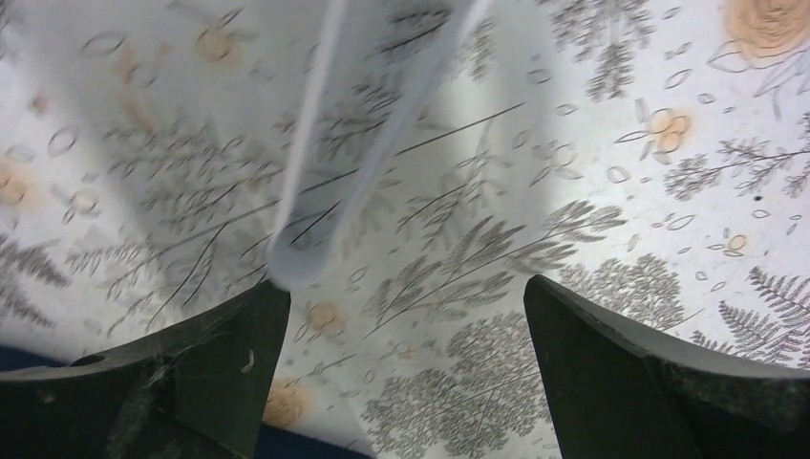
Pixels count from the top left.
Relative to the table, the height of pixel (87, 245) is 0.0 centimeters.
